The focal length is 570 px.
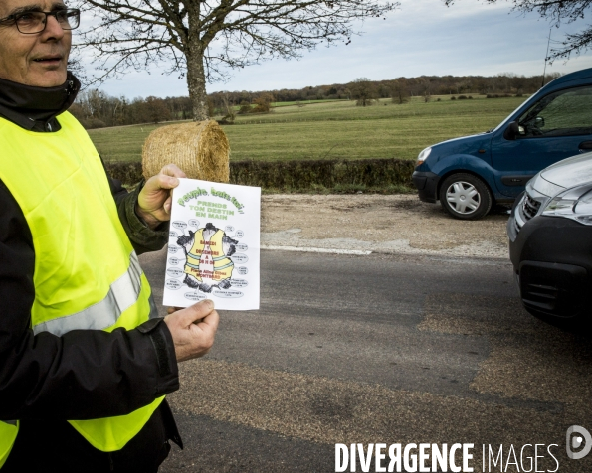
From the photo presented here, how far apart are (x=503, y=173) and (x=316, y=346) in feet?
18.0

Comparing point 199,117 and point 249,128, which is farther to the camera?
point 249,128

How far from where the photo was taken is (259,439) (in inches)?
131

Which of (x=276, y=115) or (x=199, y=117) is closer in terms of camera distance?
(x=199, y=117)

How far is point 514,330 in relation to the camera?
15.6 feet

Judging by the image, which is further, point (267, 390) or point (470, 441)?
point (267, 390)

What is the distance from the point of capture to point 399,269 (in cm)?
674

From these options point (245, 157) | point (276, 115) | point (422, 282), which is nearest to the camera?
point (422, 282)

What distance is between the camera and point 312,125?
53139mm

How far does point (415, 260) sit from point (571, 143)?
10.3 feet

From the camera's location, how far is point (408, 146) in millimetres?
30091

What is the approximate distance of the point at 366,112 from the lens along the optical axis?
63076 millimetres

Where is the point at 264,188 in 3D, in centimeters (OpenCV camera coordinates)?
(-79, -119, 1399)

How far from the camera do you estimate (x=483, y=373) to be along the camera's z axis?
4069 mm

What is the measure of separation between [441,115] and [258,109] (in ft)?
82.8

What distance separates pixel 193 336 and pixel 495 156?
8267 millimetres

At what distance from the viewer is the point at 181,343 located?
4.65 feet

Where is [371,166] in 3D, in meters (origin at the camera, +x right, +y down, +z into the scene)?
(1.73, -1.61, 12.97)

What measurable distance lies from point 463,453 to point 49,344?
2584 millimetres

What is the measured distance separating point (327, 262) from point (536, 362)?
11.1 feet

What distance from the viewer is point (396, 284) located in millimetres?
6170

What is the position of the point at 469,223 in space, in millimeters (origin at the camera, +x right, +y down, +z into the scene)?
(2739, -213, 8947)

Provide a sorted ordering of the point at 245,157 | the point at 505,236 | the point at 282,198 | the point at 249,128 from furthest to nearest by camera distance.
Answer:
1. the point at 249,128
2. the point at 245,157
3. the point at 282,198
4. the point at 505,236
